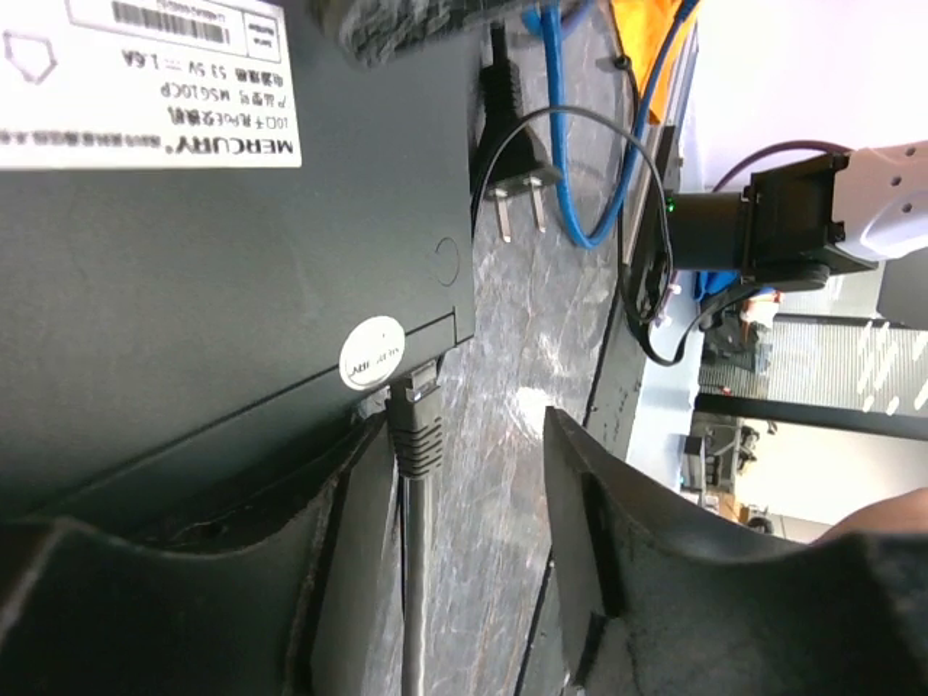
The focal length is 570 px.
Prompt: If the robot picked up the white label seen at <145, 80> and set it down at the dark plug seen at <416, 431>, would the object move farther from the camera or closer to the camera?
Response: Farther.

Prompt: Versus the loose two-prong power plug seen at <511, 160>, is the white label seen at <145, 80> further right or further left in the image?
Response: Left.

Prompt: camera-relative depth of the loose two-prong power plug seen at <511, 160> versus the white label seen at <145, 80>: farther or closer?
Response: Farther.

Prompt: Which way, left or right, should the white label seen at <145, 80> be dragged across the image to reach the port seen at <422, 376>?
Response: Right.

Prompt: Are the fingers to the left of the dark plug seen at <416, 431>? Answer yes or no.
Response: No.

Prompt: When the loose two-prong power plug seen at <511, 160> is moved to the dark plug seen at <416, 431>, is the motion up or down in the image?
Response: Down.

